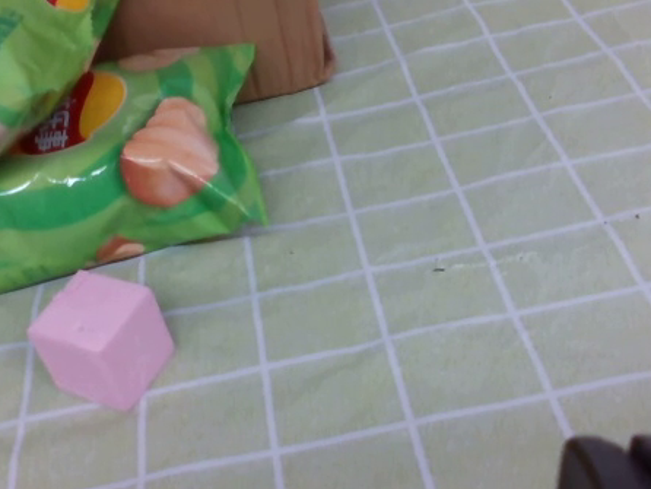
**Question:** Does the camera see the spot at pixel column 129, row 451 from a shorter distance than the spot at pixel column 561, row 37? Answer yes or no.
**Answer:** Yes.

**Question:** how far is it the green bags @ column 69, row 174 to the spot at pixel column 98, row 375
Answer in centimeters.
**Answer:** 8.9

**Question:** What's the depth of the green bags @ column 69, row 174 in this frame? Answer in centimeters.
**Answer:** 35.6

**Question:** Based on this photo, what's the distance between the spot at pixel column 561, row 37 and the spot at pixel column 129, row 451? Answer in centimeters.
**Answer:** 31.2

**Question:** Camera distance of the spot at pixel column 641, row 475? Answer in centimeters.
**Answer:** 10.3

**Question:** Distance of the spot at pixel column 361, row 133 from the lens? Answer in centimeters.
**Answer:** 44.0

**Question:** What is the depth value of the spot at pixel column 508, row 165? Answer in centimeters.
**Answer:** 40.4

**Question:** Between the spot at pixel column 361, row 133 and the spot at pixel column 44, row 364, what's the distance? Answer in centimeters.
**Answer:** 18.9

